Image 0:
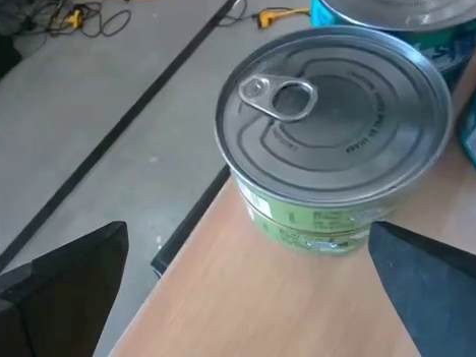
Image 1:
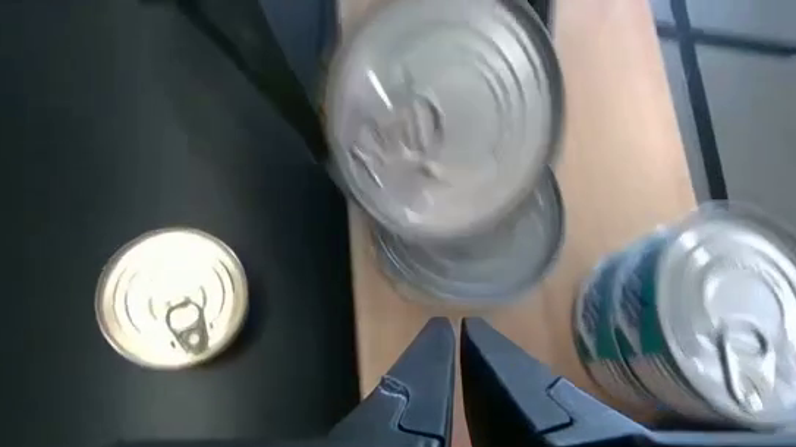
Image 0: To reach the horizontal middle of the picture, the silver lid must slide left.
